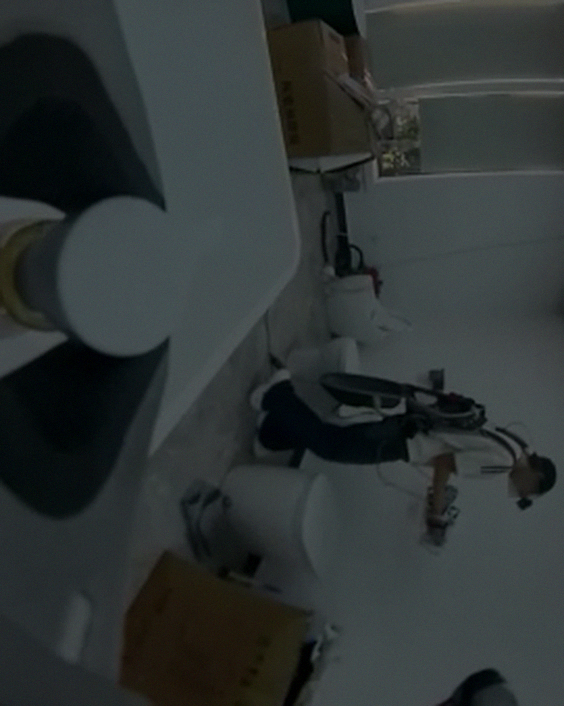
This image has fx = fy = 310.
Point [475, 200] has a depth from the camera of 2.61 meters.
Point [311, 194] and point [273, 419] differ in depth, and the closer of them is point [273, 419].
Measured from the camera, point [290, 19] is 1.51 meters away.
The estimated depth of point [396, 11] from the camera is 1.66 meters.
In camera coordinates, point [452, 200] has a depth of 2.70 meters.
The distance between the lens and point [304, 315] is 2.63 meters.
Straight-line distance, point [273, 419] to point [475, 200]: 2.88 meters.
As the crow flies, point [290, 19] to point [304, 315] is 2.42 meters.
